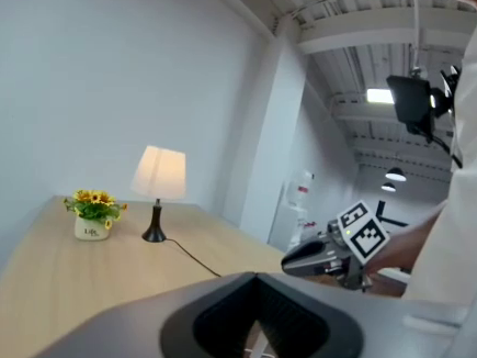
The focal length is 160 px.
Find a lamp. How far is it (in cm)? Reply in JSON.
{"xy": [159, 174], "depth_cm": 50.4}
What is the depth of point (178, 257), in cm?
52.7
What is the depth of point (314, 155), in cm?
270.0
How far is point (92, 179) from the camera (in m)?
0.749
